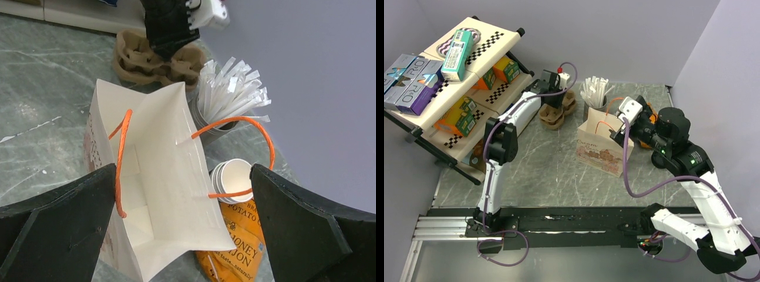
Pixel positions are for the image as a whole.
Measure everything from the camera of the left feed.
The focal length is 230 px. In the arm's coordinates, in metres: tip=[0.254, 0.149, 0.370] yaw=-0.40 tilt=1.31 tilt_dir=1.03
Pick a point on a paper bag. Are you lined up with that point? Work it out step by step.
Paper bag: pixel (159, 135)
Going straight down, the gripper lands at: (105, 214)
Gap right in the image ≈ 0.045 m
Gap up in the image ≈ 0.111 m
Image right, in the arm's axes = (cos(yaw), sin(yaw)) = (cos(-0.40), sin(-0.40)) = (0.921, -0.389)
Image up, in the arm's axes = (-sin(yaw), cos(yaw)) = (0.389, 0.921)
Move = gap right × image right + gap up × image up = 0.045 × (0.921, -0.389) + 0.111 × (0.389, 0.921) = (0.085, 0.085) m
New position = tip + move = (0.254, 0.149) + (0.085, 0.085) = (0.339, 0.234) m
Length of the move = √(0.085² + 0.085²) = 0.120 m
Lined up (within 0.02 m)? 0.120 ≥ 0.02, so no
